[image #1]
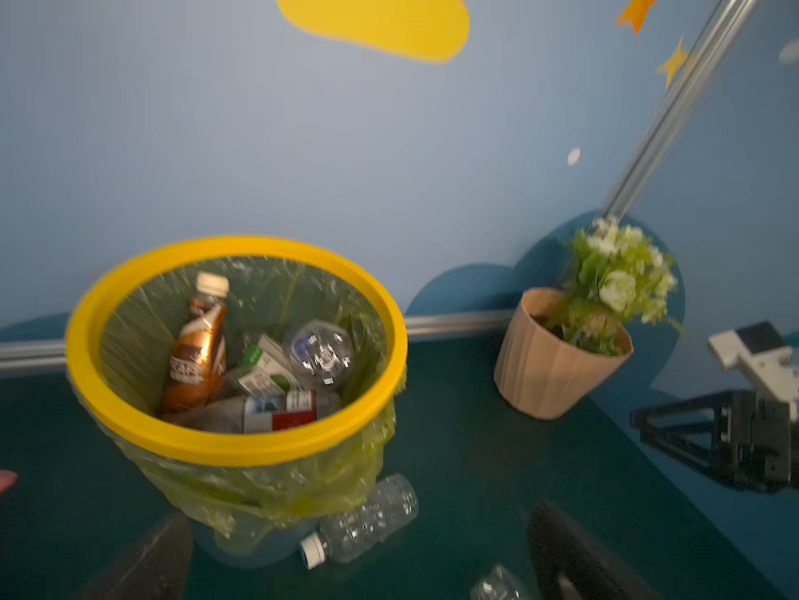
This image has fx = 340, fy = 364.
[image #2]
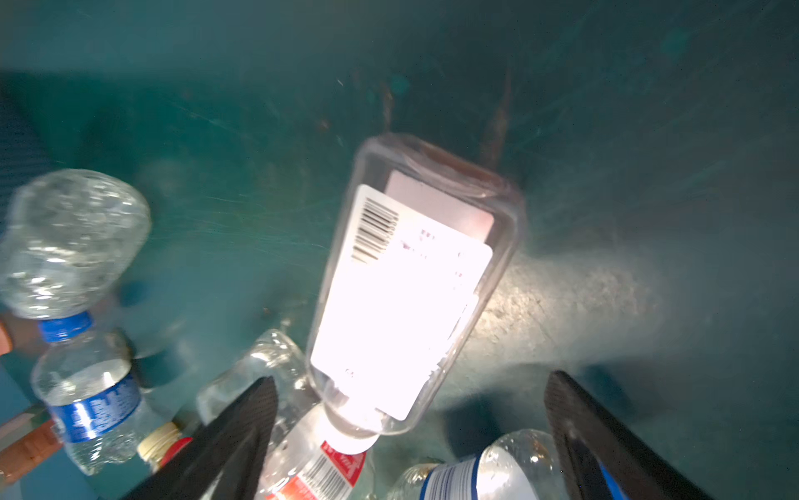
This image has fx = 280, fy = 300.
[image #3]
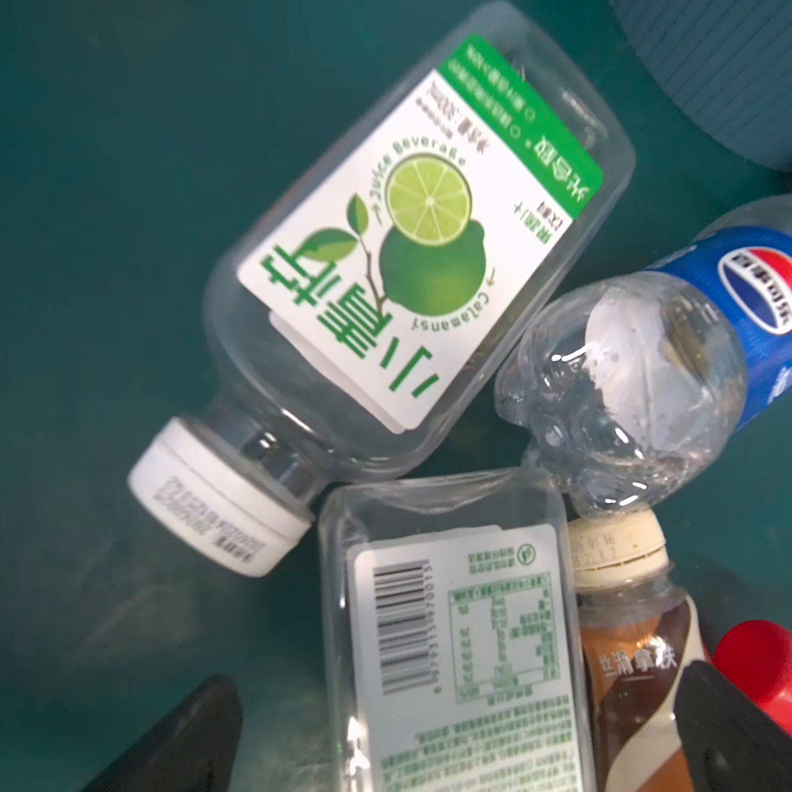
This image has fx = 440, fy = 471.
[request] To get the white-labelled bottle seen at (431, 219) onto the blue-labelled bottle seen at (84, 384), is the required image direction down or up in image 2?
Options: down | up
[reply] down
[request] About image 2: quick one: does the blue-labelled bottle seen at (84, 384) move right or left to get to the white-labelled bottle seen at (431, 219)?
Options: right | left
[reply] right
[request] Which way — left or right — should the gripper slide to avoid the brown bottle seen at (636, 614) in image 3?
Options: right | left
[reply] left
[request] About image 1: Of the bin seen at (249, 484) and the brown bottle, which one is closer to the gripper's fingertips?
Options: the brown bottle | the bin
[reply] the bin
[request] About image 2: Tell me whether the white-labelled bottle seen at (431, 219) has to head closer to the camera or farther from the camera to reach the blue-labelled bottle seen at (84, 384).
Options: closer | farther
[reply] farther
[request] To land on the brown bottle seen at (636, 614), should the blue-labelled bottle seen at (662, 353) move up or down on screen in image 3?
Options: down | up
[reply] down
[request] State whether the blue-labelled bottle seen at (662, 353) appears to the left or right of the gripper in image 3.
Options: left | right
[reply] right
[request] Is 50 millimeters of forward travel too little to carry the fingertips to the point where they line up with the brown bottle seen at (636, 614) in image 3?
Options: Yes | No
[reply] No
